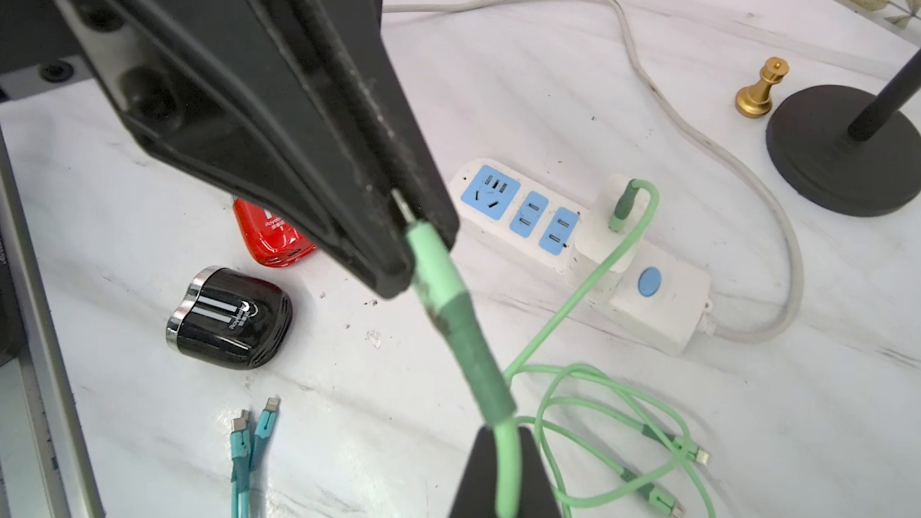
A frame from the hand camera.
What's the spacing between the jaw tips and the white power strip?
209 mm
